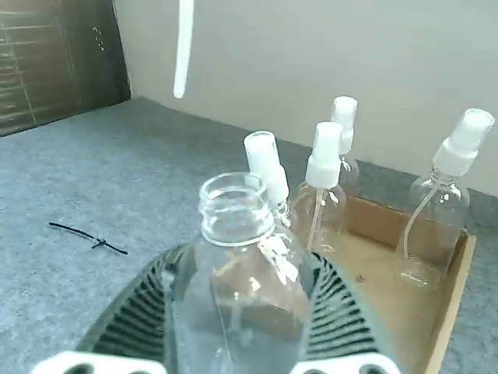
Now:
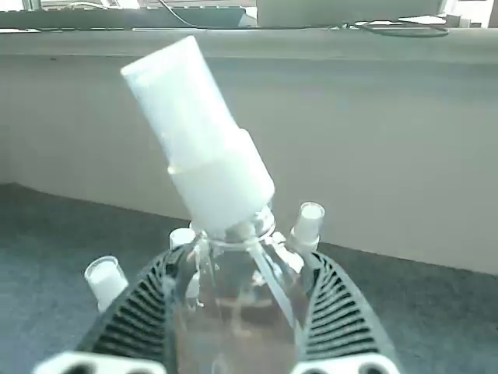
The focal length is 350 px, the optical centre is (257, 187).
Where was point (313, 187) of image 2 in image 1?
[454, 120]
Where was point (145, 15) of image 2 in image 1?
out of view
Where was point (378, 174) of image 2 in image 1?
out of view
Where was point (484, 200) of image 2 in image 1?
out of view
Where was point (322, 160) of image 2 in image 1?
[473, 89]
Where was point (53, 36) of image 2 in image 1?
out of view
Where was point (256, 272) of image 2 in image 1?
moved
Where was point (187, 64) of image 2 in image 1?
moved
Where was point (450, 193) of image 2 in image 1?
out of view
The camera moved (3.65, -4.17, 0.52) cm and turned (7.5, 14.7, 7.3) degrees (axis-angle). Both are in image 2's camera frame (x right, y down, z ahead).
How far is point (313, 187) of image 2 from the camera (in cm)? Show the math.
Match in image 1: (454, 120)
Lens distortion: small
Without the rotation = (454, 120) rotated by (-7.5, -14.7, -7.3) degrees = (340, 155)
Disparity in y = 155 - 187 = -32 px
Pixels from centre = 155 - 187 = -32 px
Depth = (focal length * move down - pixels from centre * move ahead) / disparity = (350 * (-4.17) - (-32) * 0.52) / (-32) = (-1459.5 - (-16.64)) / (-32) = -1442.86 / (-32) = 45.1 cm
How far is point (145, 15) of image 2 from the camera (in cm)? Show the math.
Match in image 1: out of view, so can't triangulate
Depth by eye: about 42.0 cm
